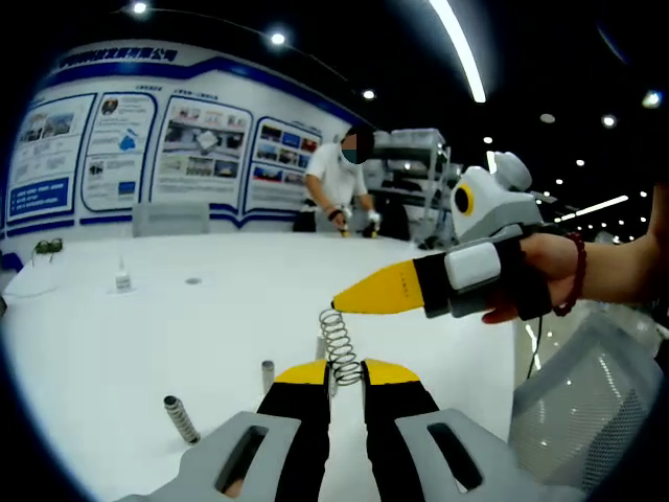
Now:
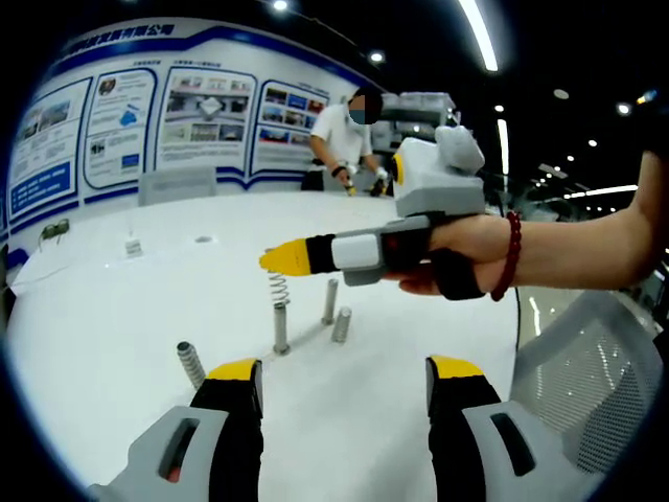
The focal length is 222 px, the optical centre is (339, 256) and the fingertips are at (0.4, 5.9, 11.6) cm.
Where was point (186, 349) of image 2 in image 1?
[173, 404]
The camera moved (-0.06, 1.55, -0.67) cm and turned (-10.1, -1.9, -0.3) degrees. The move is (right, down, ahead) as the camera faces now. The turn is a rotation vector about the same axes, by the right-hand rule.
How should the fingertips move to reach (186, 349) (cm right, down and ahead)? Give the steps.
Match in image 1: (173, 404)
Lens distortion: too large to triangulate
Estimated depth ≈ 12.2 cm
Right of the camera ≈ -11.1 cm
Down from the camera ≈ 6.8 cm
From the fingertips = (right, down, depth) − fingertips = (-11.1, 6.8, 12.2) − (0.4, 5.9, 11.6) = (-11.5, 0.9, 0.6) cm
Between the fingers? no
